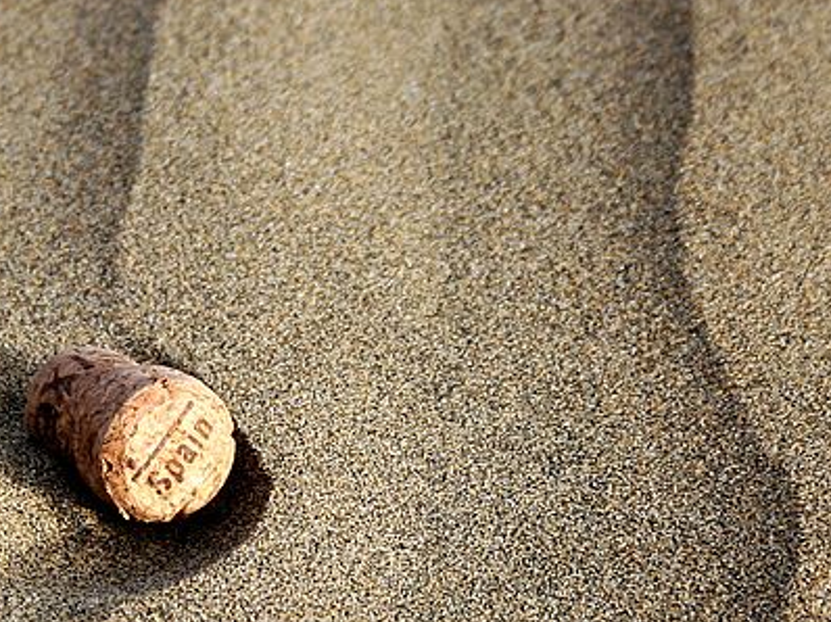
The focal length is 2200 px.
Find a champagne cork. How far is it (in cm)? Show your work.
Location: (134, 431)
Edges: (34, 376), (224, 479)
Size in pixels = √((224 − 34)² + (479 − 376)²) = 216 px
Actual size ≈ 4.2 cm
Depth = focal length × actual size / size in pixels = 2200 × 4.2 / 216 = 42.8 cm
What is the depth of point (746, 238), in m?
0.478
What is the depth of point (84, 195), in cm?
49.2
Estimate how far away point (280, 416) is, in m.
0.452
